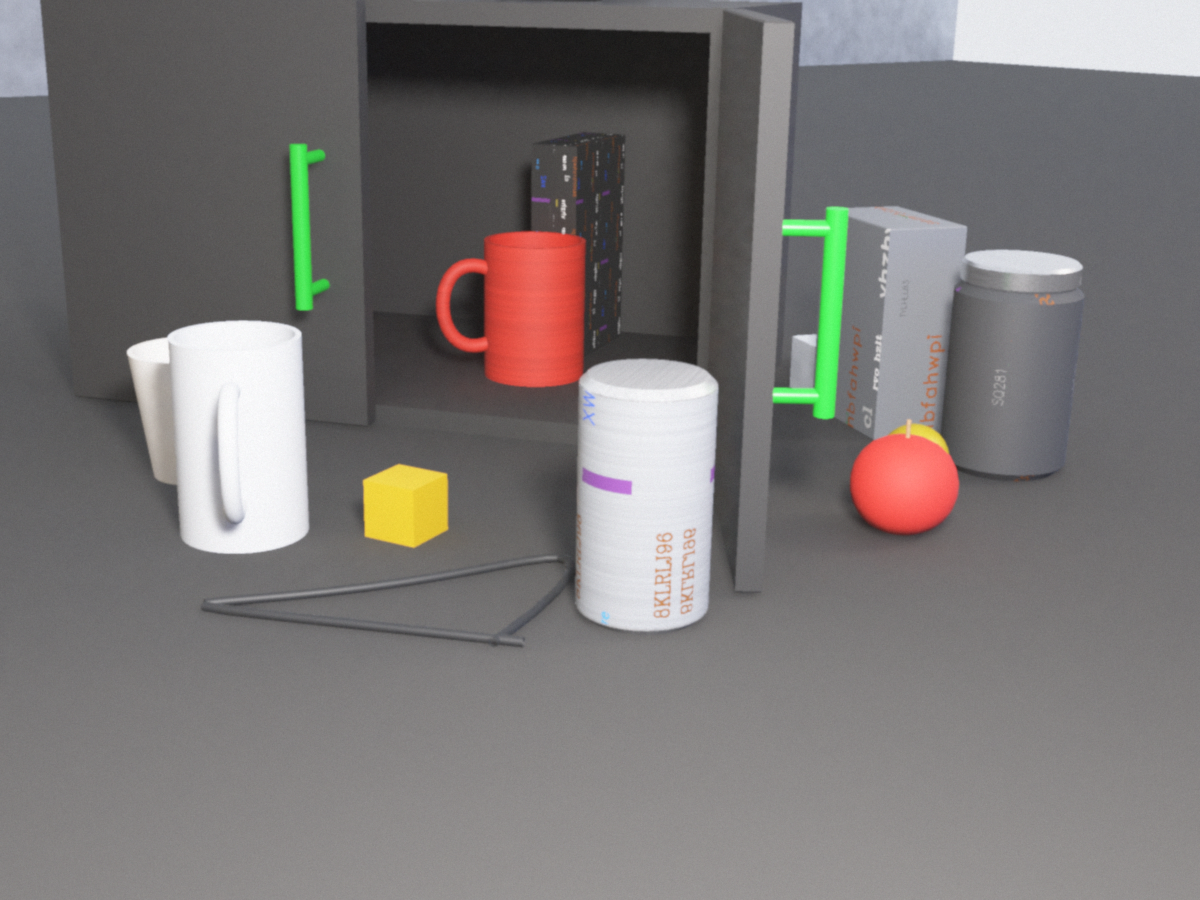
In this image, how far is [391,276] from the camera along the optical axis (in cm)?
132.4

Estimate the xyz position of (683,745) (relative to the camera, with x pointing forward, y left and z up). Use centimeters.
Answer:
(62.6, -3.4, -12.2)

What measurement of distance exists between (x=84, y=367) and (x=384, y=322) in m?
0.281

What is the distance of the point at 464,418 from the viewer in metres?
1.037

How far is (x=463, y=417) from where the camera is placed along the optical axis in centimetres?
103.7

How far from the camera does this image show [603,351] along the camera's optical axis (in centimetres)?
121.3

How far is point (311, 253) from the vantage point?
3.334 feet

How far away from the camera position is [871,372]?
103.7 centimetres

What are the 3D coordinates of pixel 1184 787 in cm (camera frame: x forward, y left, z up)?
(60.2, -23.2, -13.4)

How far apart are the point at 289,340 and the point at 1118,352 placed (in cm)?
78.8

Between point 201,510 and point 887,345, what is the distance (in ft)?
1.541

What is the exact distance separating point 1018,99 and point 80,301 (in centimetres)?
342.0

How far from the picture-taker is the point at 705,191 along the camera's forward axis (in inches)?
37.28

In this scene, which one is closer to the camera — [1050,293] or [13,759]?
[13,759]

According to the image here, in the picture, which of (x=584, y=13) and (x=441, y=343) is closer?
(x=584, y=13)

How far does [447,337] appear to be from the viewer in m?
1.111
